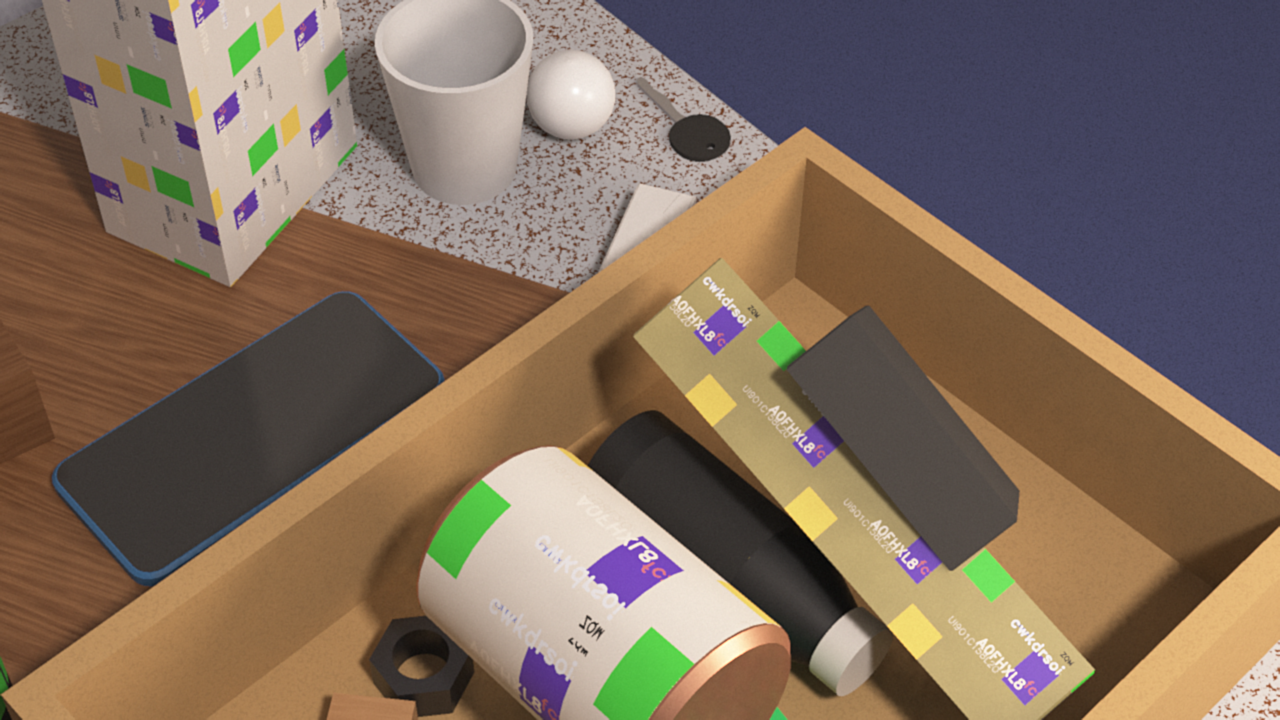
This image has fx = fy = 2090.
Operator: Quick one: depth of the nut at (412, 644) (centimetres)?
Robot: 76.2 cm
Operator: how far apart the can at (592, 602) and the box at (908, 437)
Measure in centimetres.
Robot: 12.6 cm
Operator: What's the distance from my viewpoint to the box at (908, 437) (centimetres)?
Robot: 70.3 cm
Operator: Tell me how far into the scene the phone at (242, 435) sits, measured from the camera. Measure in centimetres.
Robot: 82.6 cm
